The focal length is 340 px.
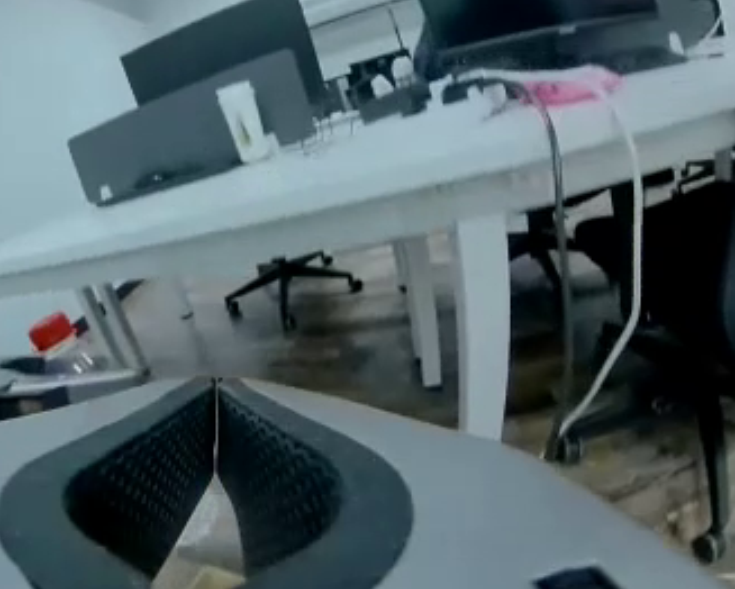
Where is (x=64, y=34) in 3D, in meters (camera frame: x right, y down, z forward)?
(-2.016, -1.816, 1.265)

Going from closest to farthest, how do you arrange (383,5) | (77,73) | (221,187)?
(221,187)
(77,73)
(383,5)

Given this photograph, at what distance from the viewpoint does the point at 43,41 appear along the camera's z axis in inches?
43.59

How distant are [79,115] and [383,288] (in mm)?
2262

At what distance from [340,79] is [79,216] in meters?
3.416

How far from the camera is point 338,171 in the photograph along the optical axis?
1.170 ft

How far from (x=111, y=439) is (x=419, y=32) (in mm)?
4199

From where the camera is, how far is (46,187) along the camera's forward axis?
1.274 metres

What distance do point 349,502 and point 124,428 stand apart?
0.175 ft

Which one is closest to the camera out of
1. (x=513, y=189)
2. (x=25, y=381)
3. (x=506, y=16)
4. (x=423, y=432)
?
(x=423, y=432)

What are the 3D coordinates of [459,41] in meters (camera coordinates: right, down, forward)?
(0.225, -0.483, 0.604)

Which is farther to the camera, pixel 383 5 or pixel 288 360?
pixel 383 5

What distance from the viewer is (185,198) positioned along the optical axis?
0.465 meters

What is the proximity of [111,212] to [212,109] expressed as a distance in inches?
15.40

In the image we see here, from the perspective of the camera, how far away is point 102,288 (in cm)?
103.0

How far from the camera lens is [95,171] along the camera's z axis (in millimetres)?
778

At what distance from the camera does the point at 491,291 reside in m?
0.395

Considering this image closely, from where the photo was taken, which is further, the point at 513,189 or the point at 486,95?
the point at 486,95

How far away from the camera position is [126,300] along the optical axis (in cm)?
193.1

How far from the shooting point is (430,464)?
77 millimetres

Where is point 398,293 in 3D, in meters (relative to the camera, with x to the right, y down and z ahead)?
(0.140, -0.004, 1.617)

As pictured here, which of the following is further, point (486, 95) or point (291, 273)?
point (291, 273)

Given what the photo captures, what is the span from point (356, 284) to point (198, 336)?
0.791 m
